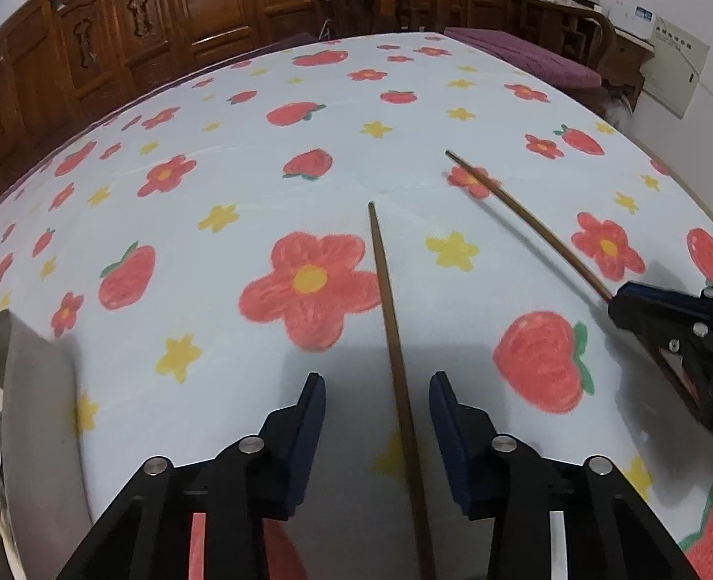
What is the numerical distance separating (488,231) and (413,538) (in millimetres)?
155

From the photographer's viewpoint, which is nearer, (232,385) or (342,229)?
(232,385)

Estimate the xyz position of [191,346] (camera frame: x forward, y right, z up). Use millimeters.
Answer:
(144, -80, -27)

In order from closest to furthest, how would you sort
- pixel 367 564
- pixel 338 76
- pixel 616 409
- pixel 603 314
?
1. pixel 367 564
2. pixel 616 409
3. pixel 603 314
4. pixel 338 76

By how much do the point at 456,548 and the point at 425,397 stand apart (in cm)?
6.3

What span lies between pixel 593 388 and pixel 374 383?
0.101 meters

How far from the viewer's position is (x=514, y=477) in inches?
2.40

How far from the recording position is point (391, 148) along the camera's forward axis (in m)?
0.222

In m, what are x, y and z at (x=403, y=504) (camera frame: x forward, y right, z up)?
(0.101, 0.016, -0.078)

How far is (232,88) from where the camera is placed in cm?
33.9

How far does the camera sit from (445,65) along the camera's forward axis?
341 mm

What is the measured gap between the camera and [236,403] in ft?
0.420

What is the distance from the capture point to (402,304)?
15.0cm

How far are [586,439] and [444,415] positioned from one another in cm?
7.5

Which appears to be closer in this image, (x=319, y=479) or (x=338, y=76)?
(x=319, y=479)

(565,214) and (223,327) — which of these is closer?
(223,327)

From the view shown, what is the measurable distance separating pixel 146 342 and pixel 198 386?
45 millimetres

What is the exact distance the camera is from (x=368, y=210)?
7.31 inches

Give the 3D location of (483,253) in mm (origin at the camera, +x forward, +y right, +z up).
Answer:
(163, 66, 19)

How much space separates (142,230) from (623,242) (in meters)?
0.328

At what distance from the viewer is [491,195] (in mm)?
189

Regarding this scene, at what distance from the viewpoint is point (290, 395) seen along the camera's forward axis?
129 millimetres

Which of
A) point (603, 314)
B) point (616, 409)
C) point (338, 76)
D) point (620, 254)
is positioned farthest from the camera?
point (338, 76)
